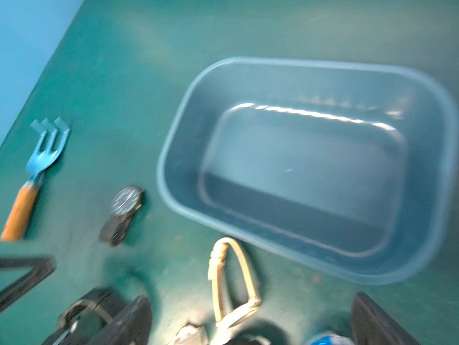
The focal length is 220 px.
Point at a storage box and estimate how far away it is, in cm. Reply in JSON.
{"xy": [168, 175], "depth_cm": 23.9}
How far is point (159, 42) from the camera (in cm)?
39.5
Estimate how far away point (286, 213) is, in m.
0.24
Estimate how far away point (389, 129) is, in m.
0.23
